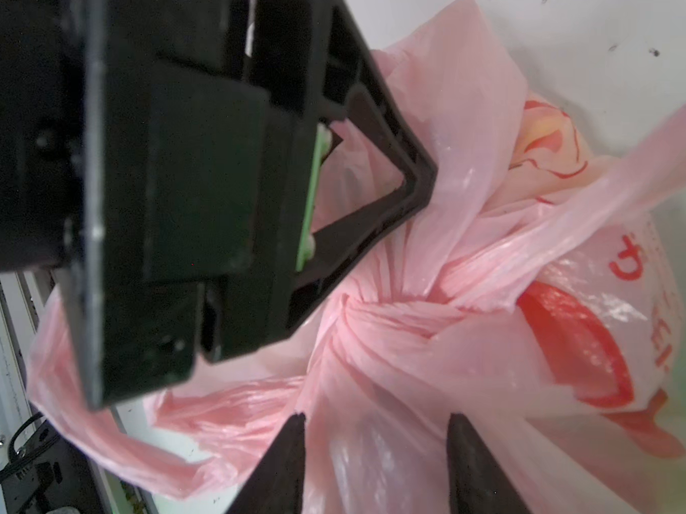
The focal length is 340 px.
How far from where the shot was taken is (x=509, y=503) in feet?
0.210

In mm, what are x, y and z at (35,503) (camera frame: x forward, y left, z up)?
(297, 235, -176)

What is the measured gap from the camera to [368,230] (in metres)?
0.106

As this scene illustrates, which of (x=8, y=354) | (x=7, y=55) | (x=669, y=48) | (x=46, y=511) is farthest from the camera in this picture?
(x=8, y=354)

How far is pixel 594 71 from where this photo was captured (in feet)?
0.680

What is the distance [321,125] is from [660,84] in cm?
24.7

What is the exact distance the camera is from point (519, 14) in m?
0.237

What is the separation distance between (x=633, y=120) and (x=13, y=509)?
522 mm

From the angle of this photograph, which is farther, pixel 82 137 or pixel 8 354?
pixel 8 354

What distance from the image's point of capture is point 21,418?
13.57 inches

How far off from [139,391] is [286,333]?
0.029 meters

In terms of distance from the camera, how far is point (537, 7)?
0.233 m

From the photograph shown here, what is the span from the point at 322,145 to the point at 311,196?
0.039ft

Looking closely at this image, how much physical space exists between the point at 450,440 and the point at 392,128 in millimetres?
82

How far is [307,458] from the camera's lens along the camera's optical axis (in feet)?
0.341

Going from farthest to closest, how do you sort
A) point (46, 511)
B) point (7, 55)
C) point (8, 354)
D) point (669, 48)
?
point (8, 354), point (46, 511), point (669, 48), point (7, 55)

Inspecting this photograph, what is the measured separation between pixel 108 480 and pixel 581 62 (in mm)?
453

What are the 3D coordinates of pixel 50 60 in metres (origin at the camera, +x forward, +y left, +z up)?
(0.055, 0.044, 0.028)

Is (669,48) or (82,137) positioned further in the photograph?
(669,48)

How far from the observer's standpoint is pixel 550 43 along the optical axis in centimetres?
22.3

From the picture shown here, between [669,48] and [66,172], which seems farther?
[669,48]

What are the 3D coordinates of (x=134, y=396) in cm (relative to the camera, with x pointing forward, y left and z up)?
(6.3, 3.5, -2.2)

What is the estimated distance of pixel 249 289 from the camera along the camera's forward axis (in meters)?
0.071
